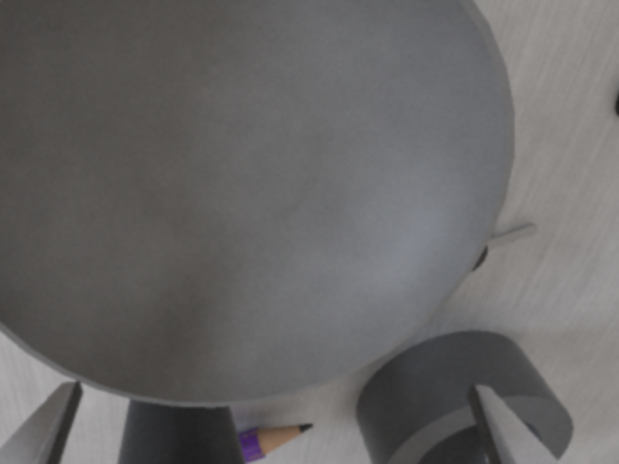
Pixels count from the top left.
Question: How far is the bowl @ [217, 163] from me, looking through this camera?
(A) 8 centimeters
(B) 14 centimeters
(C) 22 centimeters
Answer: (C) 22 centimeters

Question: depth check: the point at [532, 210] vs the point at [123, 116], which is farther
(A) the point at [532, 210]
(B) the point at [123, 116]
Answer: (A) the point at [532, 210]

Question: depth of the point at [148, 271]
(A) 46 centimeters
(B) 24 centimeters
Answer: (B) 24 centimeters

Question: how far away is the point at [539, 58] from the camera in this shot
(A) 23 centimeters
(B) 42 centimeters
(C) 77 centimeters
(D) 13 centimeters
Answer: (A) 23 centimeters

